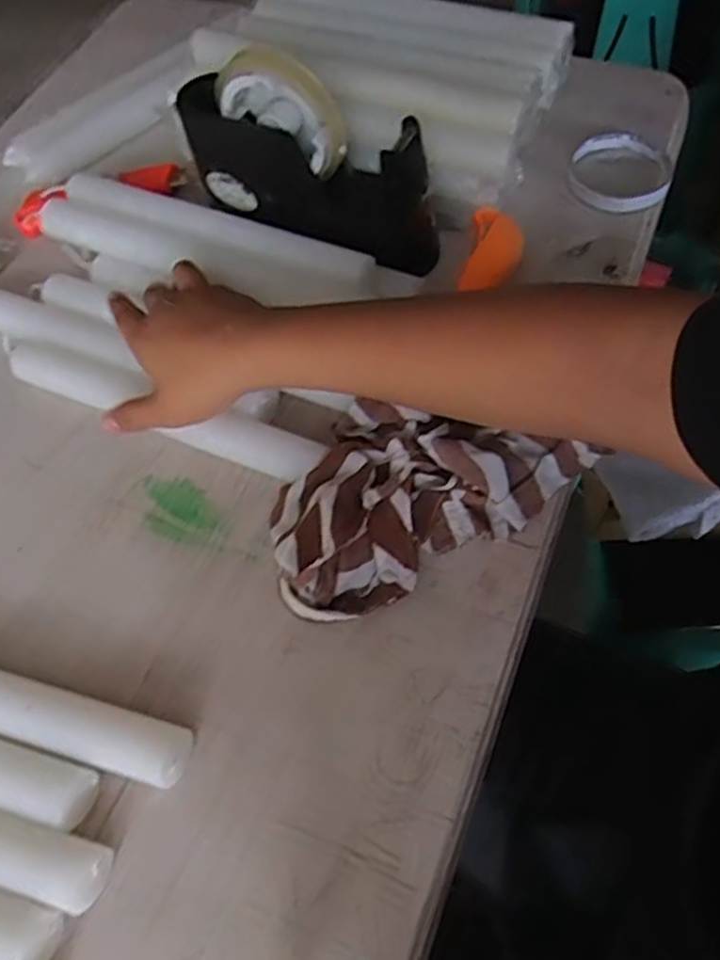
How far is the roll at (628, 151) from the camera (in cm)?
57.7
